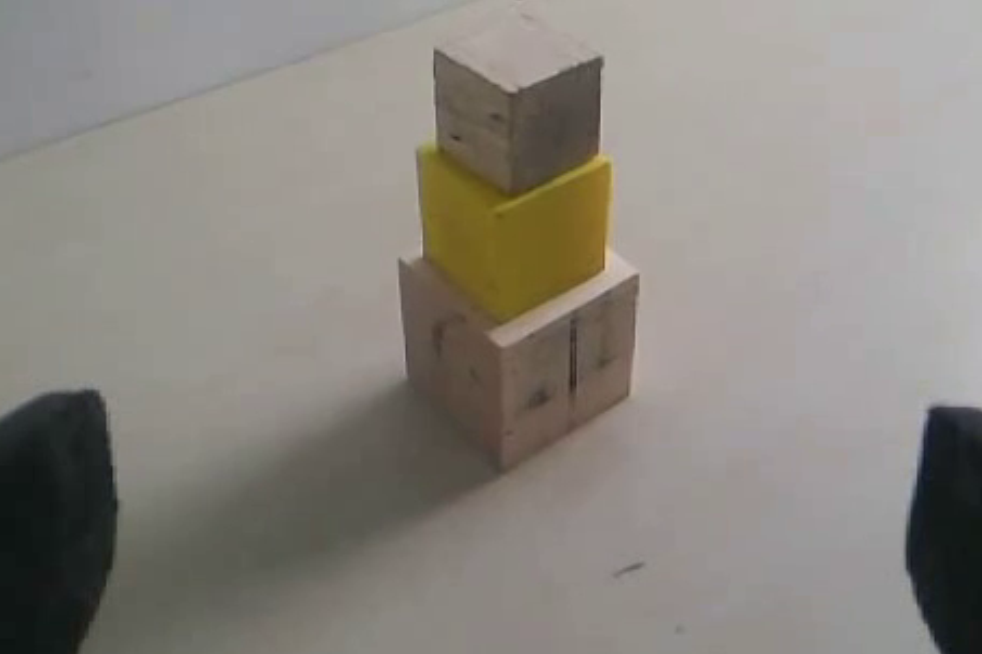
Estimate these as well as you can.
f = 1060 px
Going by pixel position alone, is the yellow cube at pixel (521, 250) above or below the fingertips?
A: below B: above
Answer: B
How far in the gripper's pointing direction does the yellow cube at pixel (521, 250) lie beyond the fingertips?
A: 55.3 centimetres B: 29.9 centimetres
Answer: B
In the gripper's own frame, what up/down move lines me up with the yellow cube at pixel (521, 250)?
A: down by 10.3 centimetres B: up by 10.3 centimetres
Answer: A
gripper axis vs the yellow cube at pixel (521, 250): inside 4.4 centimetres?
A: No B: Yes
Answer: A
